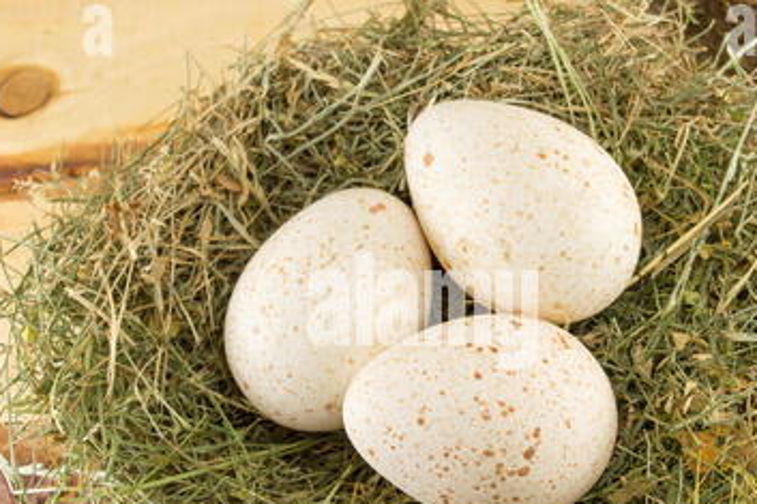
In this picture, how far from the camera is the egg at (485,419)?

Around 45.5 cm.

